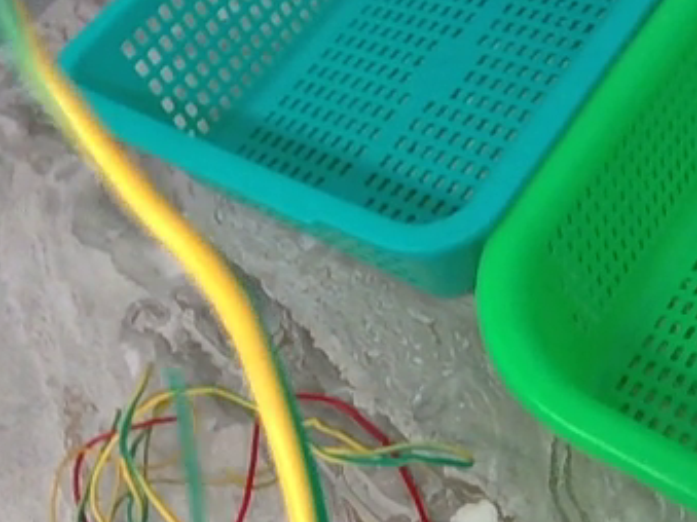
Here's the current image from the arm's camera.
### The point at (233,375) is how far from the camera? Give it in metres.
0.41 m from the camera.

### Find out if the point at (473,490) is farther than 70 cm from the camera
No

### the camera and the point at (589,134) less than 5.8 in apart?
No

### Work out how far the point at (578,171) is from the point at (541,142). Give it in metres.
About 0.02 m apart.

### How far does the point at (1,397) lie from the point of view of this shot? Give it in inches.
17 in from the camera.

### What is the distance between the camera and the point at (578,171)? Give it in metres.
Maybe 0.31 m.

